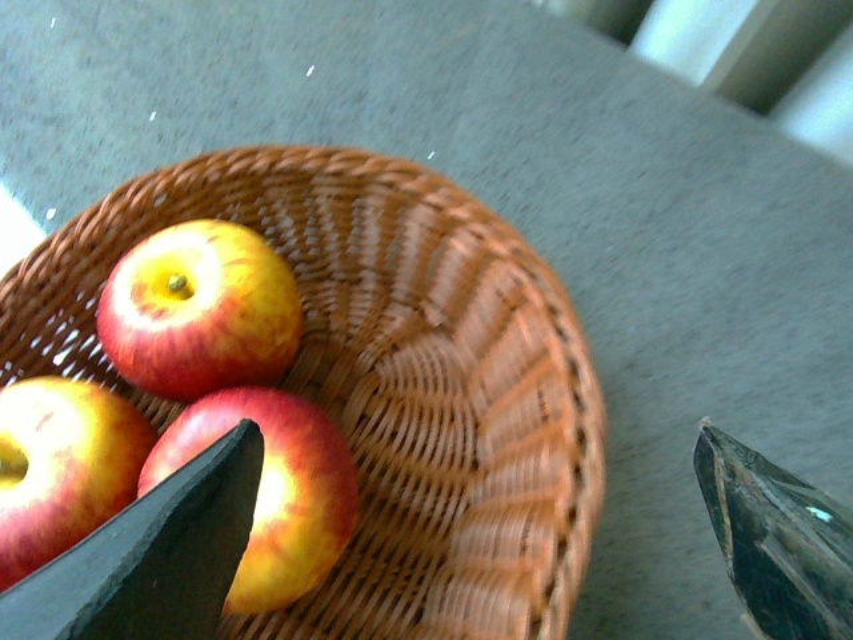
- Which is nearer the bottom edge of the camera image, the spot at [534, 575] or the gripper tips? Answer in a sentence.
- The spot at [534, 575] is nearer the bottom of the camera image than the gripper tips.
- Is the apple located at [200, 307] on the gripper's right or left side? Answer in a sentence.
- The side of the gripper that the apple located at [200, 307] is on is the left.
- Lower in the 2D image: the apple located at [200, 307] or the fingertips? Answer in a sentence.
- The fingertips are lower in the 2D image.
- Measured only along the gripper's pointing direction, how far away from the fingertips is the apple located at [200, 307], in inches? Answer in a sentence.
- Counting only the direction the gripper points, the apple located at [200, 307] is ahead of the jaw tips by 4.1 in.
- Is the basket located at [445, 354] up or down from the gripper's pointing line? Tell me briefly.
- Go down.
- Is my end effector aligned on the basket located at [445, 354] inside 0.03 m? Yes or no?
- no
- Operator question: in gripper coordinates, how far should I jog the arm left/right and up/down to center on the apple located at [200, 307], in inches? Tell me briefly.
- Shift 3.8 in to the left and 1.0 in down.
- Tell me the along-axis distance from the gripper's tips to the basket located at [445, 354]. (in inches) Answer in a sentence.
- The axial distance from the jaws to the basket located at [445, 354] is 5.7 in.
